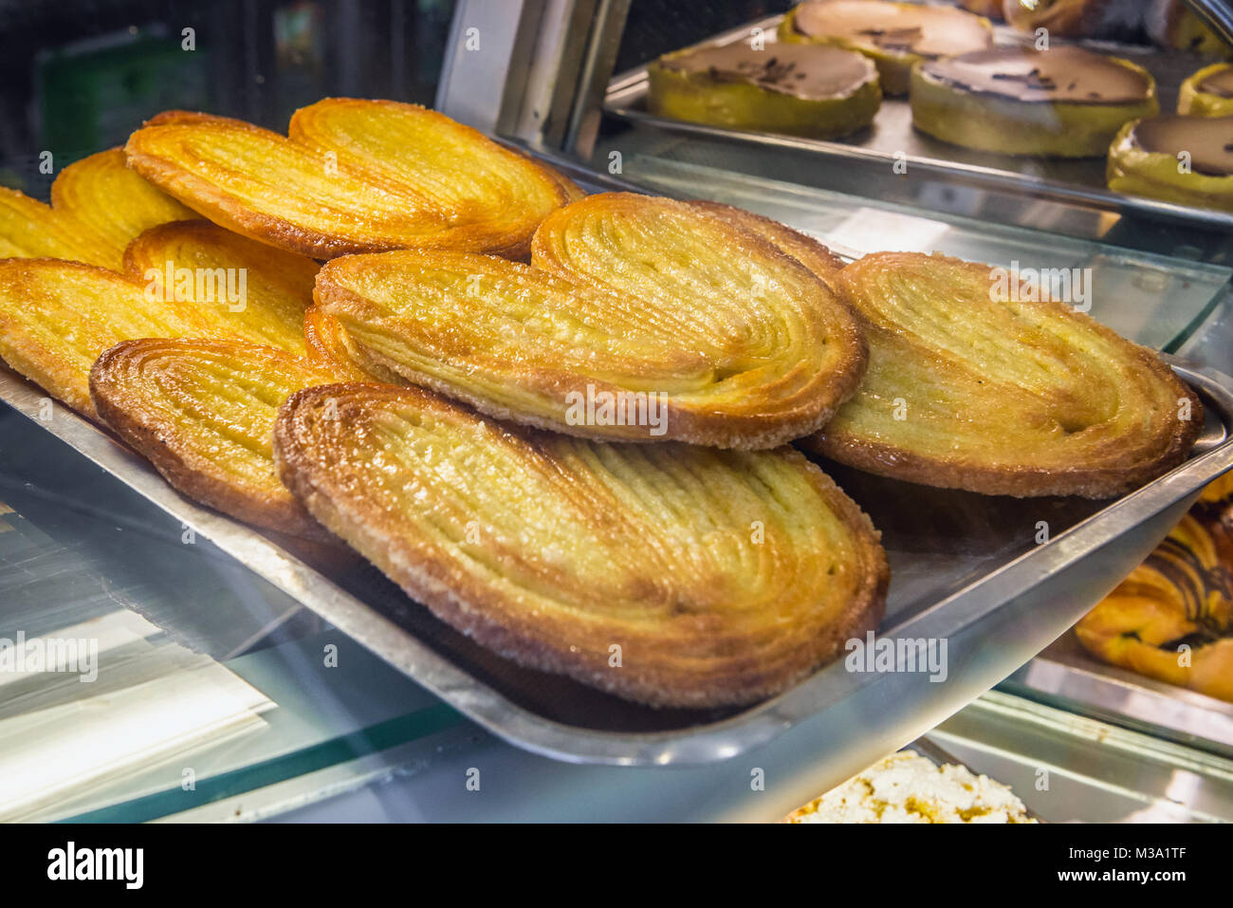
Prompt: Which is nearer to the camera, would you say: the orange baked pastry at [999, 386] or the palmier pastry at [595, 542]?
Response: The palmier pastry.

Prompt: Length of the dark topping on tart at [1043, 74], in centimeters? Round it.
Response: About 9cm.

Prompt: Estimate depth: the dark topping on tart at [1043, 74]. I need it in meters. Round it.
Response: About 0.59m.

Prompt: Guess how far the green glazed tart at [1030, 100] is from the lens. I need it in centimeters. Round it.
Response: About 56cm.

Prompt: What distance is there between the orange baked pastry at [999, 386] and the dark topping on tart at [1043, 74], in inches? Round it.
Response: About 10in.

